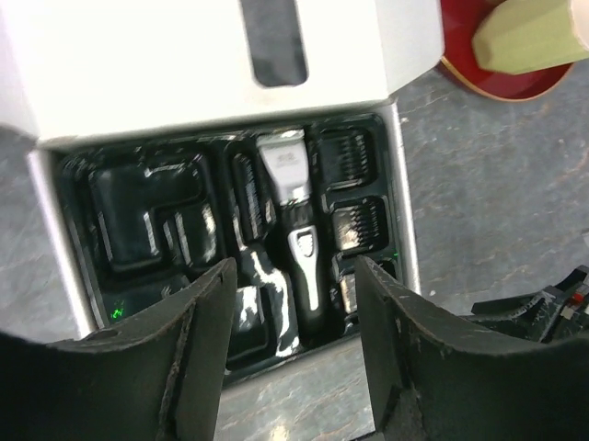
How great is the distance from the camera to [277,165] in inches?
11.44

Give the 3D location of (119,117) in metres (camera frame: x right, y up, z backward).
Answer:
(-0.116, 0.067, -0.229)

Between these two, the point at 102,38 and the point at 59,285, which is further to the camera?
the point at 59,285

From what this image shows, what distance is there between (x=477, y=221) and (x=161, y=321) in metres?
0.440

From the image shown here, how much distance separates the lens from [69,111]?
0.717 feet

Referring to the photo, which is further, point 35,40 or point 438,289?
point 438,289

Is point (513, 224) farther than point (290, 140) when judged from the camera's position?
Yes

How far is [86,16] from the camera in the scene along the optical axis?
0.721ft

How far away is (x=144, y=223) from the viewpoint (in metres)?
0.261

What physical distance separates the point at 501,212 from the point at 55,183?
473mm

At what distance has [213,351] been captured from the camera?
0.353 ft

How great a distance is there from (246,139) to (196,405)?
0.215 m

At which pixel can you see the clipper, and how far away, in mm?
(300, 230), 300 mm

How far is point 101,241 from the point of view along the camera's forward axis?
24.0 centimetres

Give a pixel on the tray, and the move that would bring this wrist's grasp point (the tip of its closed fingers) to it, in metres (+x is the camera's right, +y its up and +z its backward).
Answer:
(138, 211), offset (-0.114, 0.026, -0.109)

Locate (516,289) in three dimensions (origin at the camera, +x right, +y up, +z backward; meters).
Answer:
(0.294, -0.092, -0.484)

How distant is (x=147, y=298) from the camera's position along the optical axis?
0.837 ft

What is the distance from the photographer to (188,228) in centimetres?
27.4

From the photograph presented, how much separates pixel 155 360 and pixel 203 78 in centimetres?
22.5
